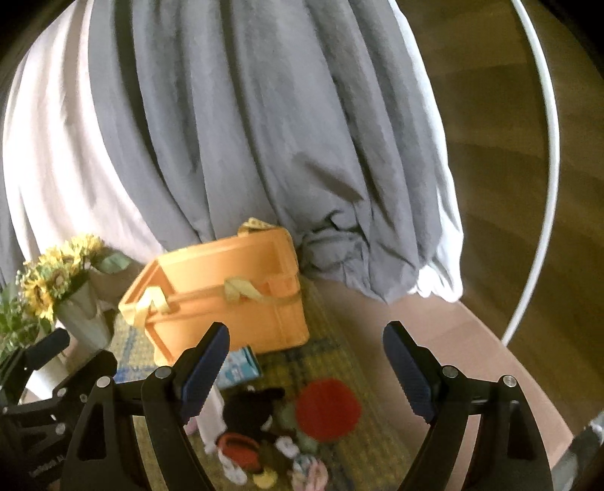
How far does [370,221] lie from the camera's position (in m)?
0.444

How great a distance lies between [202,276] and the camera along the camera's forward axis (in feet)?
1.503

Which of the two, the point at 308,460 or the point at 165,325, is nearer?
the point at 308,460

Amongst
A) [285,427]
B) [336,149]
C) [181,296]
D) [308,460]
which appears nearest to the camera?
[308,460]

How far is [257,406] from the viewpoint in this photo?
223mm

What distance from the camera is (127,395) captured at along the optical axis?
54mm

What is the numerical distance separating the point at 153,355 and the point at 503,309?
25.54 inches

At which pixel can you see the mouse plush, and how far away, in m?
[251, 419], 0.206 m

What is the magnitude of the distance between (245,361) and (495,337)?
426mm

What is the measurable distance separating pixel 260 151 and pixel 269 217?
0.144 m

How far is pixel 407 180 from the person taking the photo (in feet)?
1.100

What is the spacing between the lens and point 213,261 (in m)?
0.451

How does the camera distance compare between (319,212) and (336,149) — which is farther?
(319,212)

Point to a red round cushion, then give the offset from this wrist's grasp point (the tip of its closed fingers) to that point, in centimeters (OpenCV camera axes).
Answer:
(327, 410), offset (2.2, 11.9, 7.5)

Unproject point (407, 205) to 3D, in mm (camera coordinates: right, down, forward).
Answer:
(162, -87, 337)

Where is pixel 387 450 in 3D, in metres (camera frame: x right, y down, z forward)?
(0.095, 0.221, 0.190)

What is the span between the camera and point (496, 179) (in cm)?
25.1

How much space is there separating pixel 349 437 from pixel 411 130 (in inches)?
17.25

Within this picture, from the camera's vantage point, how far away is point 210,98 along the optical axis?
1.044 feet
